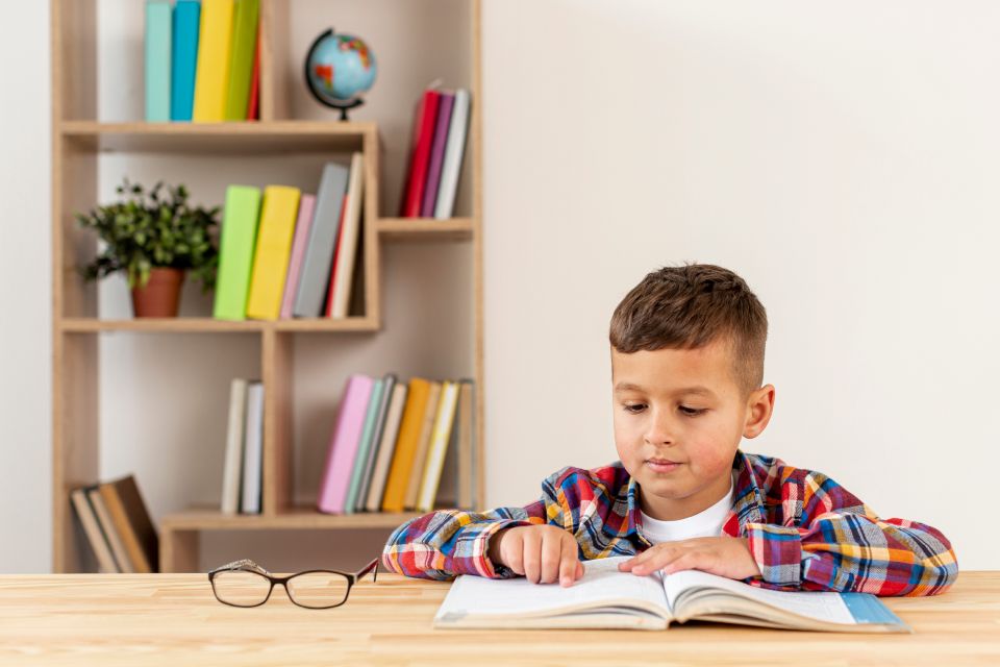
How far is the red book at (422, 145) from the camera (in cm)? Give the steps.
Edges: (431, 88), (409, 217)
Actual span ≈ 27.9 cm
Span in the image = sqrt((431 - 409)^2 + (217 - 88)^2) = 131 px
Focal length ≈ 1000 px
Depth = focal length * actual span / span in the image = 1000 * 27.9 / 131 = 213.0 cm
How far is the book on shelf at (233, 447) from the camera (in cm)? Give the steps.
Edges: (240, 378), (229, 515)
Actual span ≈ 28.6 cm
Span in the image = sqrt((240 - 229)^2 + (515 - 378)^2) = 137 px
Depth = focal length * actual span / span in the image = 1000 * 28.6 / 137 = 208.8 cm
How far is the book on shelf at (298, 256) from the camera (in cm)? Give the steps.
Edges: (309, 193), (283, 319)
Actual span ≈ 26.9 cm
Span in the image = sqrt((309 - 283)^2 + (319 - 193)^2) = 129 px
Depth = focal length * actual span / span in the image = 1000 * 26.9 / 129 = 208.5 cm
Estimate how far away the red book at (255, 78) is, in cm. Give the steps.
Edges: (259, 22), (257, 119)
Actual span ≈ 20.5 cm
Span in the image = sqrt((259 - 257)^2 + (119 - 22)^2) = 97 px
Depth = focal length * actual span / span in the image = 1000 * 20.5 / 97 = 211.3 cm
